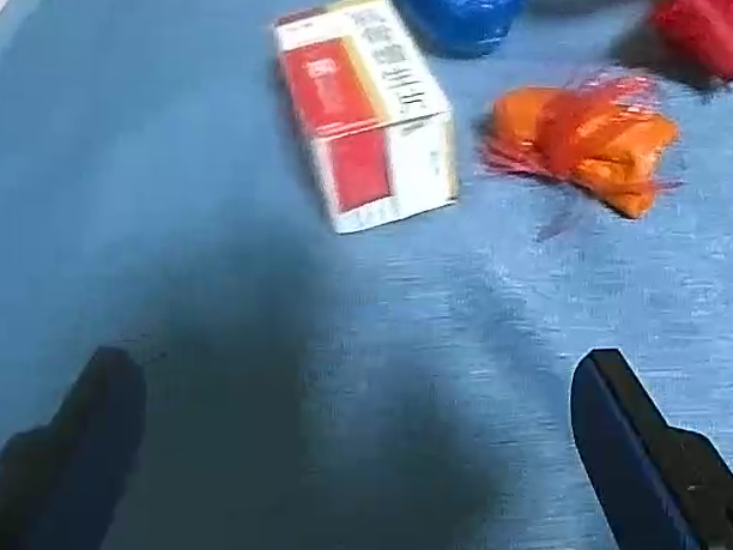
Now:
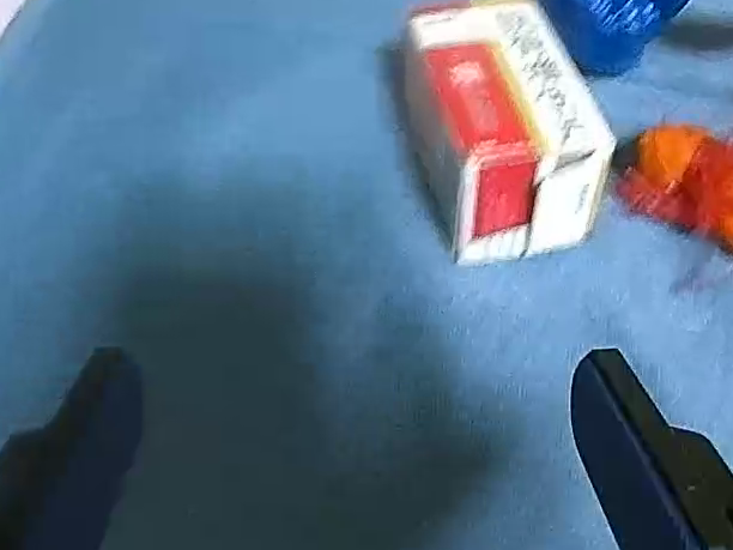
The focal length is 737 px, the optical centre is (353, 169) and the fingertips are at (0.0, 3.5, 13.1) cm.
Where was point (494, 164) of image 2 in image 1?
[343, 140]
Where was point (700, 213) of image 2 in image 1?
[556, 164]
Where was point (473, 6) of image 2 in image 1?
[332, 9]
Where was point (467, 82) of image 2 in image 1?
[321, 74]
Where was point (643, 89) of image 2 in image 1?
[511, 63]
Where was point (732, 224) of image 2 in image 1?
[586, 169]
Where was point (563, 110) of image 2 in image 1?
[407, 86]
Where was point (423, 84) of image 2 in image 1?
[288, 83]
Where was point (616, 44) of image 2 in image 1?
[474, 25]
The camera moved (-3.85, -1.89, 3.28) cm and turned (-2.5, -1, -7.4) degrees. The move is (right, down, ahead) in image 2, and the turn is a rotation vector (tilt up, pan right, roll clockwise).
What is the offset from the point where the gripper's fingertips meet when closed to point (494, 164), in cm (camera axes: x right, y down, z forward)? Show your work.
In image 1: (343, 140)
Lens distortion: small
With the camera's turn undone = (343, 140) rotated by (2.5, 1, 7.4) degrees = (362, 108)
Shift in x = 362 − 494 = -132 px
Pixels from centre = 362 − 353 = 9 px
Depth = (focal length × move right − pixels from centre × move ahead) / shift = (737 × (-3.85) − 9 × 3.28) / (-132) = (-2837.45 − 29.52) / (-132) = -2866.97 / (-132) = 21.7 cm
Right of the camera = (x − centre x) × depth / focal length = (494 − 353) × 21.7 / 737 = 4.2 cm
Down from the camera = (y − centre y) × depth / focal length = (164 − 169) × 21.7 / 737 = -0.1 cm
From the fingertips = (right, down, depth) − fingertips = (4.2, -0.1, 21.7) − (0.0, 3.5, 13.1) = (4.2, -3.6, 8.6) cm
Between the fingers? no
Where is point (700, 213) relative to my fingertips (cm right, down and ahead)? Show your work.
In image 1: (556, 164)
Lens distortion: too large to triangulate
Estimated depth ≈ 23.2 cm
Right of the camera ≈ 11.9 cm
Down from the camera ≈ 1.5 cm
From the fingertips = (right, down, depth) − fingertips = (11.9, 1.5, 23.2) − (0.0, 3.5, 13.1) = (11.9, -2.0, 10.1) cm
Between the fingers? no
